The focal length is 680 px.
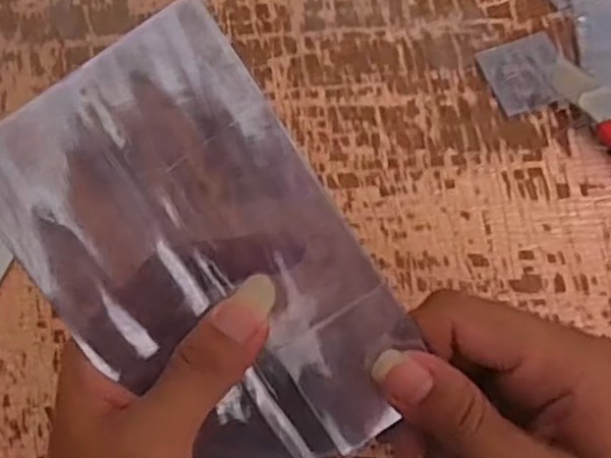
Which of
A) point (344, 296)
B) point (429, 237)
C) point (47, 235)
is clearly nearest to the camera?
point (47, 235)

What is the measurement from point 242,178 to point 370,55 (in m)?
0.210

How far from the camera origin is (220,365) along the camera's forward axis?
9.51 inches

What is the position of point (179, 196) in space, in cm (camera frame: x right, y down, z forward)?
(-4.6, -1.2, 24.9)

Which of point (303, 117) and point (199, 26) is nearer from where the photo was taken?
point (199, 26)

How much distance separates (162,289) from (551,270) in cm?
22.5

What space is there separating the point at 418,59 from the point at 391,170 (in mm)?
80

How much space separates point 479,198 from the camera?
399 millimetres

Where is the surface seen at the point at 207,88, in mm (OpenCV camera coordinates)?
(-35, -51, 245)

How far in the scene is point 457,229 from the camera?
39.0 cm

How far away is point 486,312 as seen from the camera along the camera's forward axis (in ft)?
0.833

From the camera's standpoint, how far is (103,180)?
241 millimetres

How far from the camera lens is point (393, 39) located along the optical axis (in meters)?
0.440

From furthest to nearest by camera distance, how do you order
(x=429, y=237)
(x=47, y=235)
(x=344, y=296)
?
(x=429, y=237) > (x=344, y=296) > (x=47, y=235)

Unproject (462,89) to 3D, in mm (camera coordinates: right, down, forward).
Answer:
(91, -83, 427)

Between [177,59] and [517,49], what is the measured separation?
10.50 inches

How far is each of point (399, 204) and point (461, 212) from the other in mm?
34

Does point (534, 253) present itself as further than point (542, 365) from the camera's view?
Yes

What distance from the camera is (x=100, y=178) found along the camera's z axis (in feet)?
0.788

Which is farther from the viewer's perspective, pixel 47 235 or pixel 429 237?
pixel 429 237

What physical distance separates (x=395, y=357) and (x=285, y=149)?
0.084m

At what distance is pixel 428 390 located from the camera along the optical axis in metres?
0.245

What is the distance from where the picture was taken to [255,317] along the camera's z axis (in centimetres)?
24.9
